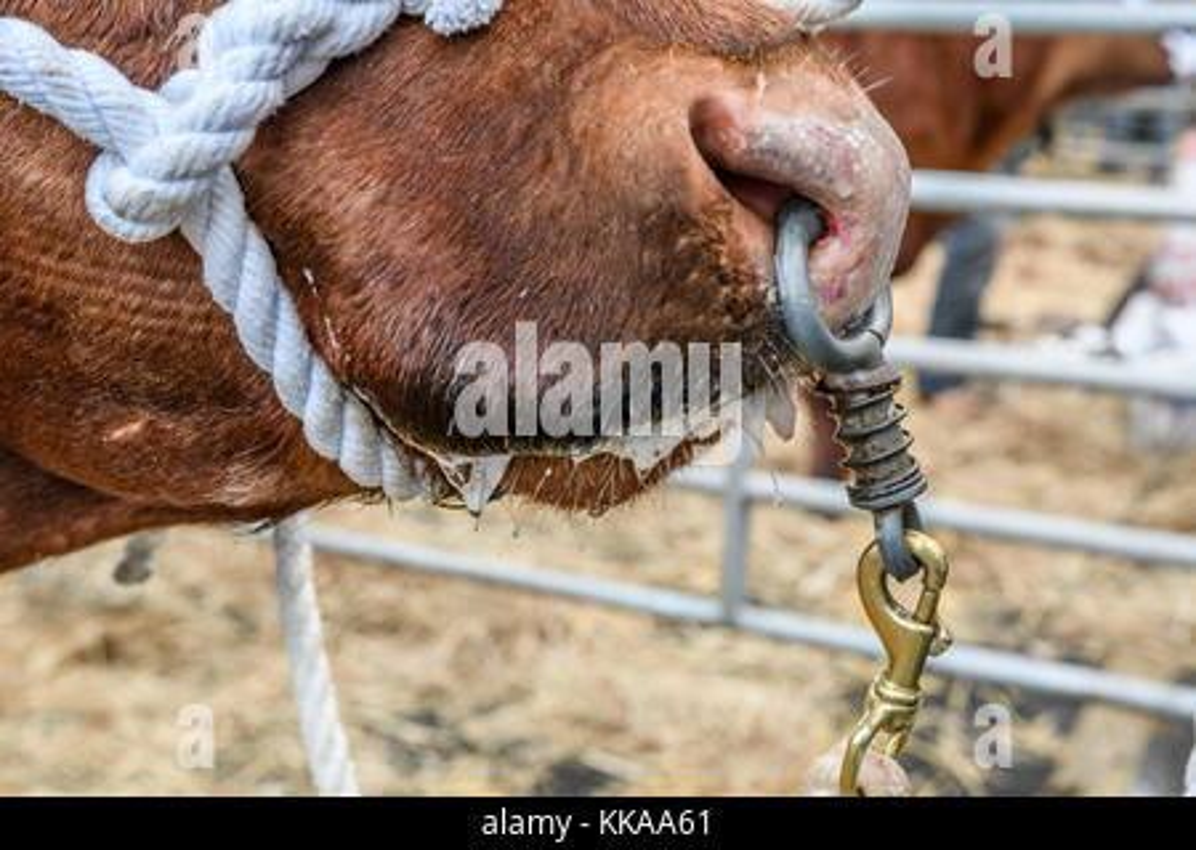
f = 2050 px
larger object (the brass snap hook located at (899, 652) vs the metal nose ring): brass snap hook
